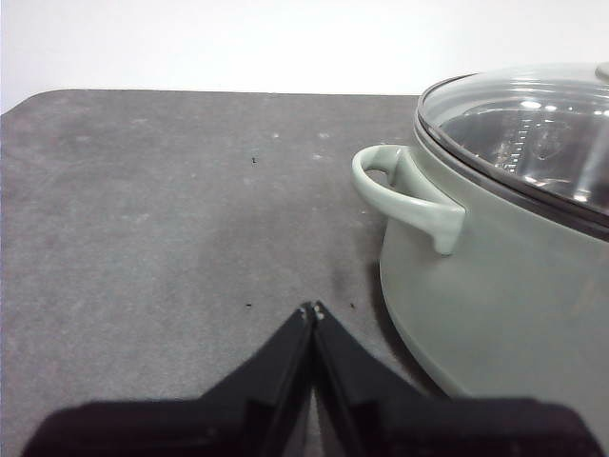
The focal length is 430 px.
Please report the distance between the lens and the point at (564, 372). 173 millimetres.
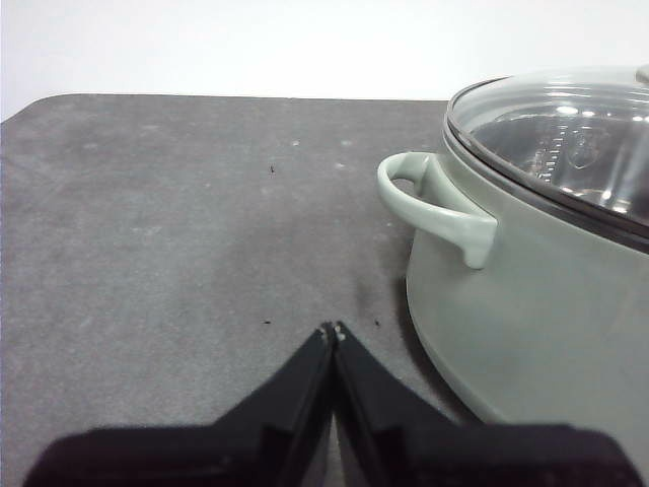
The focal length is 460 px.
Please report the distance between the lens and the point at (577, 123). 320 millimetres.
